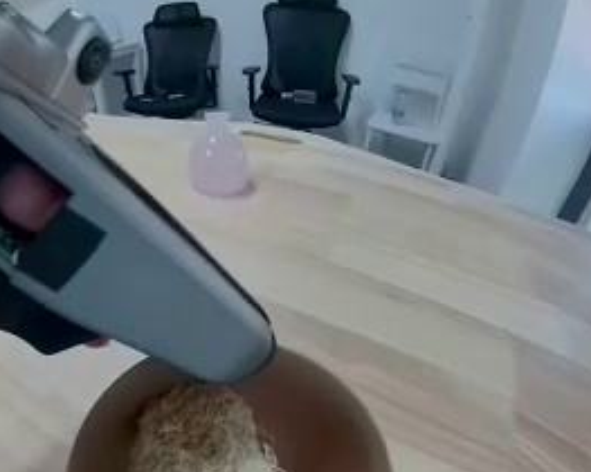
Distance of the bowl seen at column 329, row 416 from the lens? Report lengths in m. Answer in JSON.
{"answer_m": 0.105}
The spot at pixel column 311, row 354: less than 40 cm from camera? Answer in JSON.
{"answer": true}
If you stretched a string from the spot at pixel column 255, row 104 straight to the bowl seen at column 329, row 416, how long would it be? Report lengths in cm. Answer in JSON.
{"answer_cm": 219.1}
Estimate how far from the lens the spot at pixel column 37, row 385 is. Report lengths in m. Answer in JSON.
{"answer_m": 0.174}
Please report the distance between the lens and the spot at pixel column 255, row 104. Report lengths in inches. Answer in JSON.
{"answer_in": 82.8}
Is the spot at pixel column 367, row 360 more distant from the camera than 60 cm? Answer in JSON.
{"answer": false}
